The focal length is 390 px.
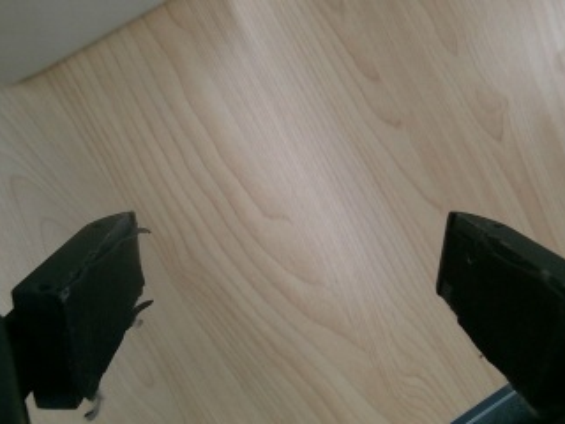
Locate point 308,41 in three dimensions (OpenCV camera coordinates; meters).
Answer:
(0.016, -0.106, 0.239)

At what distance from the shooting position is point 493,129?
0.27 meters

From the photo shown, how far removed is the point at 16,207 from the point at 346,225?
0.663 ft

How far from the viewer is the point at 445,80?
0.26 meters

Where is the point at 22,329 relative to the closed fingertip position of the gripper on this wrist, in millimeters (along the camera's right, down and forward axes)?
(-45, 13, -52)

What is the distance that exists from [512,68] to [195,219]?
9.37 inches

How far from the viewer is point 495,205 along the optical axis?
27.9 cm

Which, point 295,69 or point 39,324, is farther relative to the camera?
point 295,69

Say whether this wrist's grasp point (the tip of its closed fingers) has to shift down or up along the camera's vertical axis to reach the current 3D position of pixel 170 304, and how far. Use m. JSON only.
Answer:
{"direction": "down", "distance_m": 0.052}

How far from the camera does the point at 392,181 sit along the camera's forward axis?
26.1 centimetres

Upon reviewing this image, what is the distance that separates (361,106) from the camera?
0.25 m

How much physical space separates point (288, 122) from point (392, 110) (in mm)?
70

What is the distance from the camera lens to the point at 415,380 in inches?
11.08

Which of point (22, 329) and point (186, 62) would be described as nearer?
point (22, 329)

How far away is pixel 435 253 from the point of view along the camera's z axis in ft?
0.90

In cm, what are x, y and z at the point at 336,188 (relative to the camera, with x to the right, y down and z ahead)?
(3.5, -1.6, 25.3)

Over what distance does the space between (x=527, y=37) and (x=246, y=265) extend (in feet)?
0.80

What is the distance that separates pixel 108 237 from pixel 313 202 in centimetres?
18.2

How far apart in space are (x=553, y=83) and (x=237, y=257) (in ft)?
0.82

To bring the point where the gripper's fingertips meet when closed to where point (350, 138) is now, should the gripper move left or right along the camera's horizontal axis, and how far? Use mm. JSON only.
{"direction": "right", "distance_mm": 42}

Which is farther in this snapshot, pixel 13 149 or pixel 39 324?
pixel 13 149

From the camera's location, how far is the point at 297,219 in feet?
0.82

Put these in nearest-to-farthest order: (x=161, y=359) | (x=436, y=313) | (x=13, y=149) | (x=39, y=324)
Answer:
(x=39, y=324) → (x=13, y=149) → (x=161, y=359) → (x=436, y=313)

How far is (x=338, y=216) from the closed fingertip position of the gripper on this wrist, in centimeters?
14.6

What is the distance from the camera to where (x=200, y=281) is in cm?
24.0

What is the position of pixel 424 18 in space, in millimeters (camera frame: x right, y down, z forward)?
(92, -125, 253)

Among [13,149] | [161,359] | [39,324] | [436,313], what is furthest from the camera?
[436,313]
